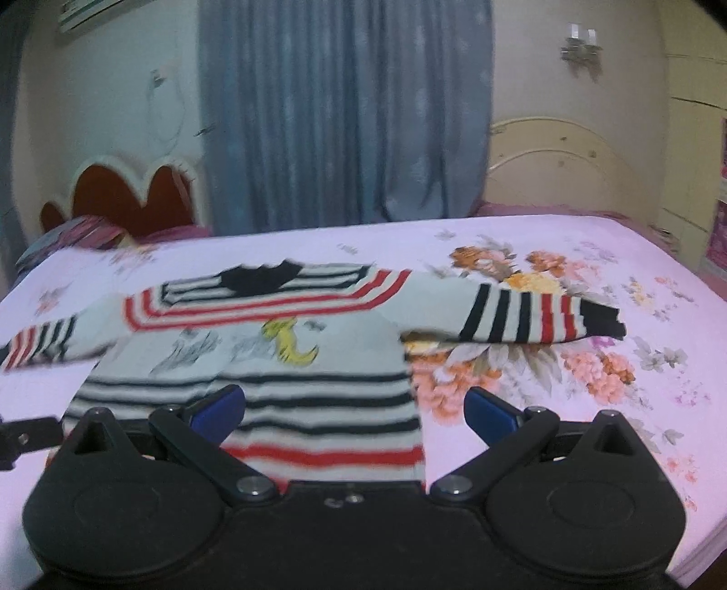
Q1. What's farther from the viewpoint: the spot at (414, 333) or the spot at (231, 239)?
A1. the spot at (231, 239)

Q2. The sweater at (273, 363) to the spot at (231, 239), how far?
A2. 50.3cm

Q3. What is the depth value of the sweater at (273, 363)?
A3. 38.1cm

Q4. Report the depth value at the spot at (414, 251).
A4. 66.9cm

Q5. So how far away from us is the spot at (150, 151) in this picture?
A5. 148.7cm

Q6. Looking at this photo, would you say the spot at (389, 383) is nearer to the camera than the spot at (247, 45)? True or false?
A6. true

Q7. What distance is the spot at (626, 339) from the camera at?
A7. 35.1cm

